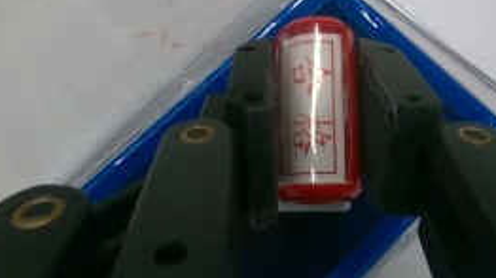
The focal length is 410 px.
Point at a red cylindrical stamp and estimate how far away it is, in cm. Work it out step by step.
Position in the image: (315, 44)
Opposite edges: (314, 17), (319, 202)
Size in pixels = √((319 - 314)² + (202 - 17)²) = 185 px
Real size ≈ 4.8 cm
Depth = focal length · real size / size in pixels = 410 · 4.8 / 185 = 10.6 cm
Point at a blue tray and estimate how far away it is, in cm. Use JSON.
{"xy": [307, 260], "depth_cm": 12.9}
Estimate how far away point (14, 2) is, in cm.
17.1
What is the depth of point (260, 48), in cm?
11.0
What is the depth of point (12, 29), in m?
0.17
